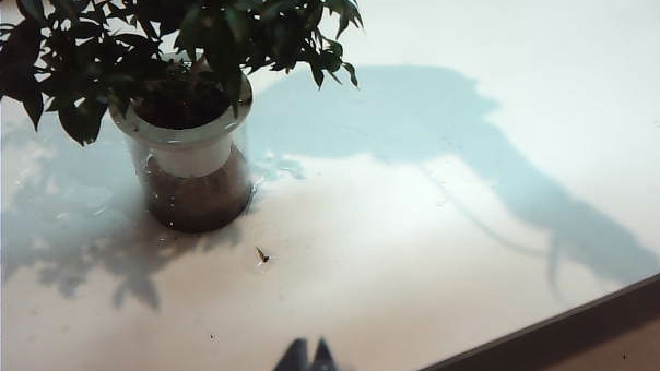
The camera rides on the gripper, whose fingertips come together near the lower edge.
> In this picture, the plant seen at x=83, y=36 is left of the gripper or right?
Left
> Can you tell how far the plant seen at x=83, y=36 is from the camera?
12.5 inches
